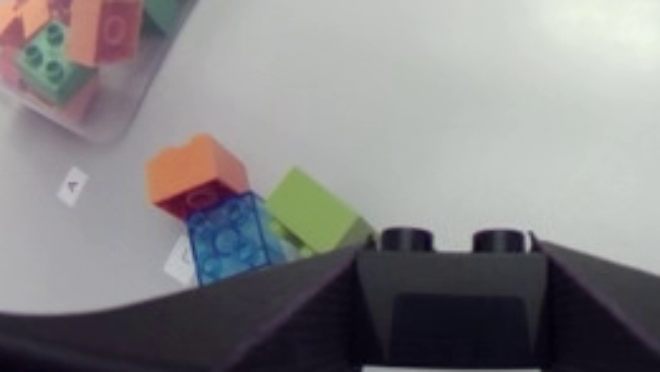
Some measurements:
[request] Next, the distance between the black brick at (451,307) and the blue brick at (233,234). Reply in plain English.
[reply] Somewhere around 13.8 centimeters.
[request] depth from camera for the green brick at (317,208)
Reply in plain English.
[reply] I'd say 19.6 centimeters.
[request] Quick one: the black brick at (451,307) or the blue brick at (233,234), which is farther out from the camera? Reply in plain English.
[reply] Farther: the blue brick
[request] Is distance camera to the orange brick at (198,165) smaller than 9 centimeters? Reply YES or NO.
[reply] NO.
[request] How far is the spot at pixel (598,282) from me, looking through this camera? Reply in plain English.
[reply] That's 7.3 centimeters.
